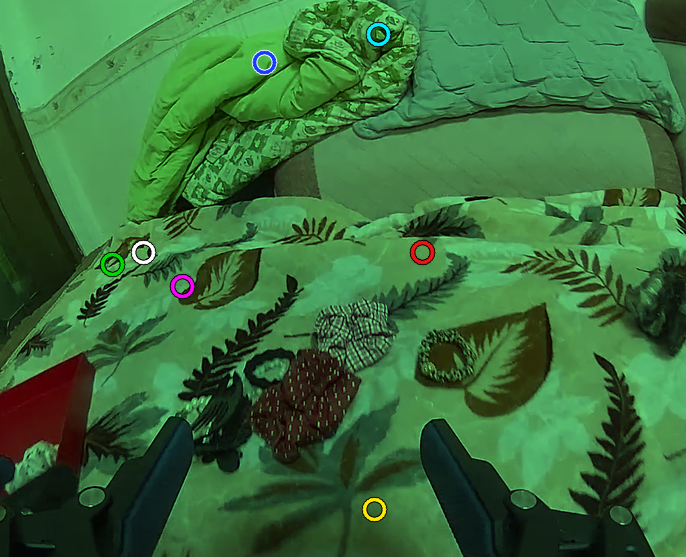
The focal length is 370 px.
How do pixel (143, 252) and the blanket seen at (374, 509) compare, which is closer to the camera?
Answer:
The blanket seen at (374, 509).
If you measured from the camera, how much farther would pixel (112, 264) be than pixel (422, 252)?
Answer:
200 mm.
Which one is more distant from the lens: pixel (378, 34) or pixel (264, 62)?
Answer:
Pixel (264, 62).
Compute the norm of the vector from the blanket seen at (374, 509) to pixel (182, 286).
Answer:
468 mm.
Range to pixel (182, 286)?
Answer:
553 mm.
